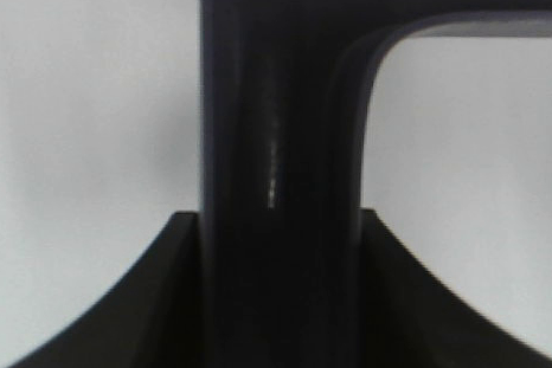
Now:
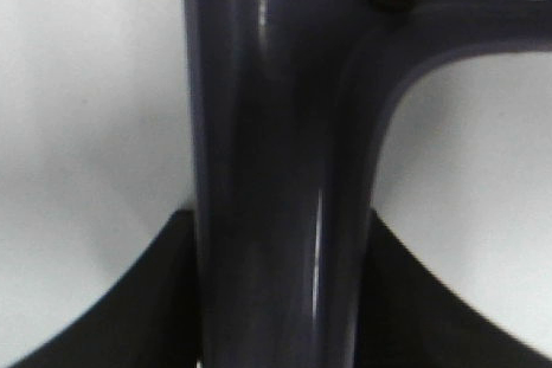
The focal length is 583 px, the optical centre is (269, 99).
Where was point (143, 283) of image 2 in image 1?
on the gripper
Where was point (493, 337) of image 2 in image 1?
on the gripper
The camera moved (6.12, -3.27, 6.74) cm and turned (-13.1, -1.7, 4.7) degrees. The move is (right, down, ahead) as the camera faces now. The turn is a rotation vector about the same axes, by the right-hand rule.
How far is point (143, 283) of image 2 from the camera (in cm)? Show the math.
In image 1: it moves with the camera, so can't triangulate
Estimated depth ≈ 8.8 cm
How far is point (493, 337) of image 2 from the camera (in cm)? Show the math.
In image 1: it moves with the camera, so can't triangulate
Estimated depth ≈ 7.4 cm
